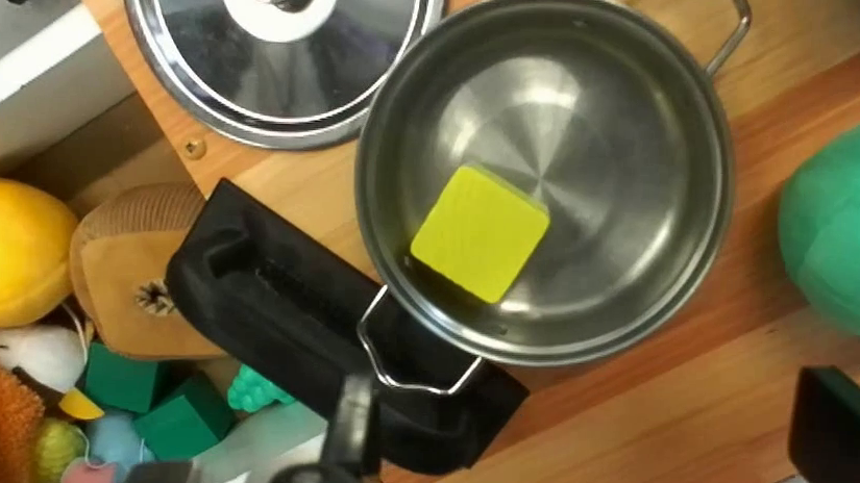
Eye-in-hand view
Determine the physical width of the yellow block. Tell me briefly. 32 millimetres or so.
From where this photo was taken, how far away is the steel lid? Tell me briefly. Depth: 245 millimetres.
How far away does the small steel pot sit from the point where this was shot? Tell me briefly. 245 millimetres, roughly.
